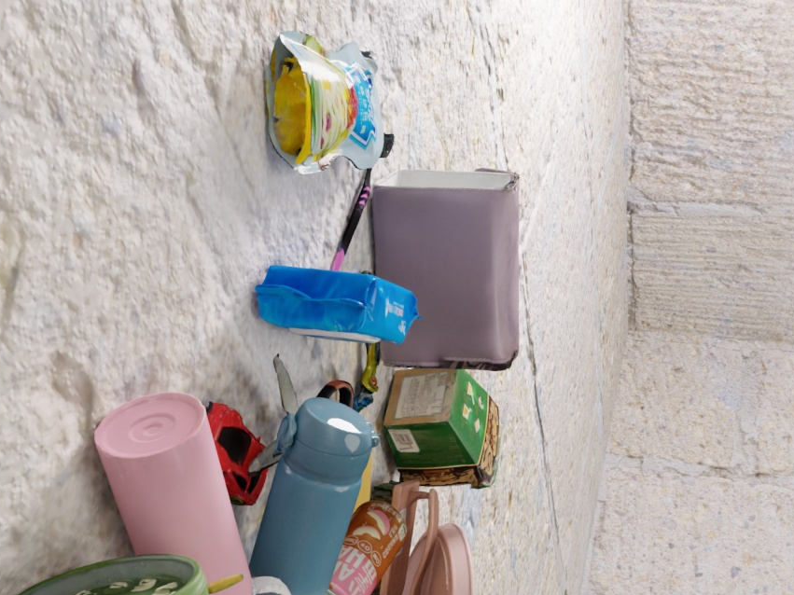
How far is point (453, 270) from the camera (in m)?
0.832
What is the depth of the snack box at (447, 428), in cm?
95.4
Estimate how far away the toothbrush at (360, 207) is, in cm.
81.2
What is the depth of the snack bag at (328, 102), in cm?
72.3
